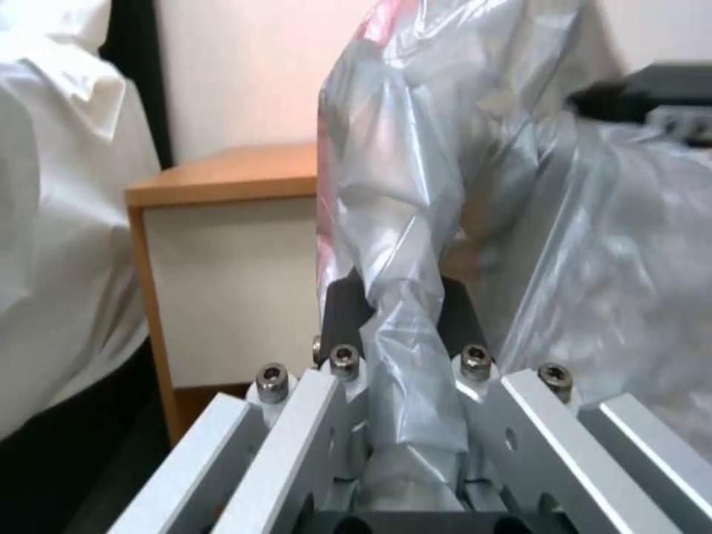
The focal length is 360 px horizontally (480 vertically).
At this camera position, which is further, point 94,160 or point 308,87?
point 308,87

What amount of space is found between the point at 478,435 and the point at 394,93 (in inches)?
3.35

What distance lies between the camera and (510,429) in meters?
0.083

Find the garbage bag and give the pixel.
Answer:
(404, 223)

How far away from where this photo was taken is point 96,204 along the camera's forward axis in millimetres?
387

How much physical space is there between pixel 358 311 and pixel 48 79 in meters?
0.416

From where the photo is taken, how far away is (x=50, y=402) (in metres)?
0.313

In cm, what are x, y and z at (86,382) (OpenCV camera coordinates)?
(-26.3, 8.5, 35.0)

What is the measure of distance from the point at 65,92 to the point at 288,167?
23.3 centimetres

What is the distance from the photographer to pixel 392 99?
4.86 inches

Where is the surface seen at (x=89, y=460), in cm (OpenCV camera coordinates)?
(-29.4, 16.1, 39.5)

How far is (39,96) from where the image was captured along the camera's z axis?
1.139ft

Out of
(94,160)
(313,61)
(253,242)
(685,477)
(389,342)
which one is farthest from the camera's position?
(313,61)

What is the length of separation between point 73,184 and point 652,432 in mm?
462

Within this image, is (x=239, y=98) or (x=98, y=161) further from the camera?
(x=239, y=98)

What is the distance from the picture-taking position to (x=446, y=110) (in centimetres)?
12.4

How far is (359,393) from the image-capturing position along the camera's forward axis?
94 mm

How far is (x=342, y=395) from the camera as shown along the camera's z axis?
0.090 meters
